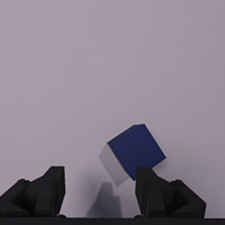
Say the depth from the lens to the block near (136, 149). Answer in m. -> About 0.155 meters
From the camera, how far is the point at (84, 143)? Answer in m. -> About 0.186 meters
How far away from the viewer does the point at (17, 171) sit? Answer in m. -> About 0.171 meters
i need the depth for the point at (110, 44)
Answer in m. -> About 0.204 meters
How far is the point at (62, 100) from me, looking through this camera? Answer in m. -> About 0.187 meters
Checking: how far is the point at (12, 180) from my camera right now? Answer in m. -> About 0.169 meters
